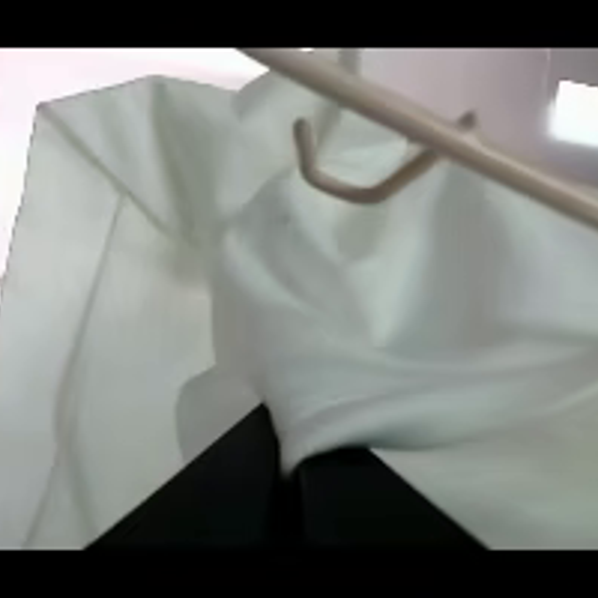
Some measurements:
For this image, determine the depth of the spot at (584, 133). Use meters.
Roughly 0.461 meters.

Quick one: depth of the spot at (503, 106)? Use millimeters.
432 millimeters from the camera.

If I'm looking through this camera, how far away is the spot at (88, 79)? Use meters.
Its depth is about 0.322 meters.

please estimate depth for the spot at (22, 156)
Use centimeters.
31.2 centimeters or so.

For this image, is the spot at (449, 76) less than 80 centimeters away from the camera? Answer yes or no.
Yes

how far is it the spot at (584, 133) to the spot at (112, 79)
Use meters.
Roughly 0.297 meters in a straight line.

